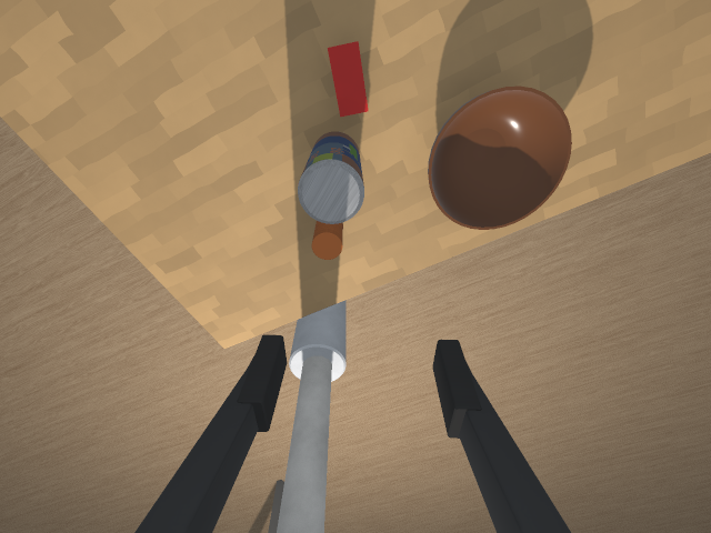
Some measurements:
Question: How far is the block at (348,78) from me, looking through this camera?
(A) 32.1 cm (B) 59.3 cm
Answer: A

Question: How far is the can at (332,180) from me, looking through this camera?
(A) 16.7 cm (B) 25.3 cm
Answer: B

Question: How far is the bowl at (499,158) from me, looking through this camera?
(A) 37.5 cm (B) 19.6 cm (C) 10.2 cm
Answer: A

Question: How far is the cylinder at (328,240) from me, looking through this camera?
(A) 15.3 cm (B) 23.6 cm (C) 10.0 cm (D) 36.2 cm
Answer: D

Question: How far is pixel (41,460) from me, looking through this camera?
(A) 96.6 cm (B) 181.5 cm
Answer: B

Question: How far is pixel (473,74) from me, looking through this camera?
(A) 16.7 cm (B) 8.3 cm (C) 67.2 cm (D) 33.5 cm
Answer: D

